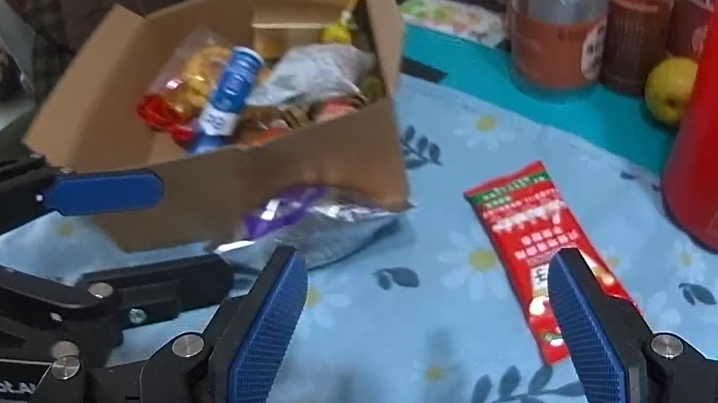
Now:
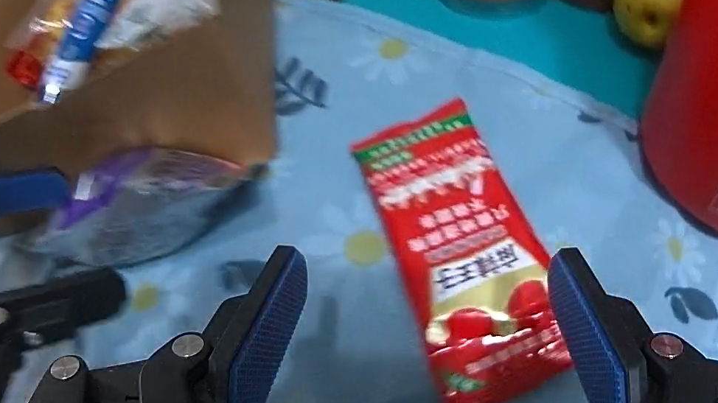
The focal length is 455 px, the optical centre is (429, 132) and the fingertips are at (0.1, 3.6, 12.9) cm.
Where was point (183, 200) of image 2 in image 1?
[365, 222]
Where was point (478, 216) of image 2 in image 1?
[559, 237]
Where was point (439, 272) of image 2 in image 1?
[536, 271]
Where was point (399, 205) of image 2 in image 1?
[505, 230]
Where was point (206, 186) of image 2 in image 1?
[384, 212]
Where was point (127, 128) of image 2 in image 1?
[308, 169]
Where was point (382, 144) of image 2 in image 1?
[489, 191]
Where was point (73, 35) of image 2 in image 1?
[225, 91]
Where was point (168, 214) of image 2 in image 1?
[350, 231]
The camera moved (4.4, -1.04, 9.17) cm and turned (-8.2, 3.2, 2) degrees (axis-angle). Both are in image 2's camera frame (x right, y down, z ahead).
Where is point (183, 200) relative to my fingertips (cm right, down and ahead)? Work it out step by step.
Same point in image 1: (365, 222)
Lens distortion: too large to triangulate
Depth by eye ≈ 15.0 cm
Right of the camera ≈ -9.1 cm
Down from the camera ≈ 2.5 cm
Offset = (right, down, depth) - fingertips = (-9.1, 2.5, 15.0) - (0.1, 3.6, 12.9) = (-9.2, -1.1, 2.1) cm
Between the fingers? no
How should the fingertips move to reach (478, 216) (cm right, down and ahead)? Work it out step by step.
Same point in image 1: (559, 237)
Lens distortion: too large to triangulate
Depth by eye ≈ 17.2 cm
Right of the camera = (x - centre x) × depth / focal length = (478 - 429) × 17.2 / 455 = 1.9 cm
Down from the camera = (y - centre y) × depth / focal length = (216 - 132) × 17.2 / 455 = 3.2 cm
Offset = (right, down, depth) - fingertips = (1.9, 3.2, 17.2) - (0.1, 3.6, 12.9) = (1.8, -0.4, 4.3) cm
Between the fingers? no
